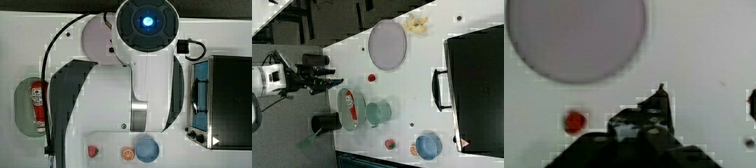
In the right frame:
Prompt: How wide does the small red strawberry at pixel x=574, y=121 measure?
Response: 4.3cm.

